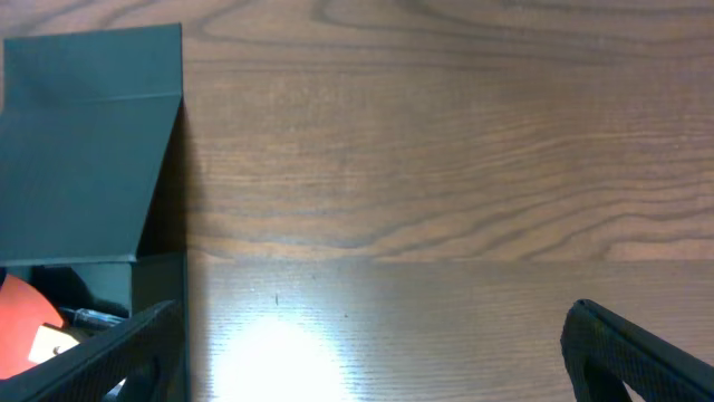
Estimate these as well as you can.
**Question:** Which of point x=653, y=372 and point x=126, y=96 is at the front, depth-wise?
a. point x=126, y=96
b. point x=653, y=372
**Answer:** b. point x=653, y=372

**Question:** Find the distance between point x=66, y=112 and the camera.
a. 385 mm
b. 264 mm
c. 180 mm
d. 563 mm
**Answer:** a. 385 mm

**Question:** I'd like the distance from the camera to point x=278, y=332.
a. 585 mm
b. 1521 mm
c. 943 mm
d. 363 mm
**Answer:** d. 363 mm

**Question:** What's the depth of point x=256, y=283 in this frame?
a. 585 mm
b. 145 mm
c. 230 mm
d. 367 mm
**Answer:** d. 367 mm

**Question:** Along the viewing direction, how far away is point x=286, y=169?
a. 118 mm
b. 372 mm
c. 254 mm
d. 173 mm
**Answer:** b. 372 mm

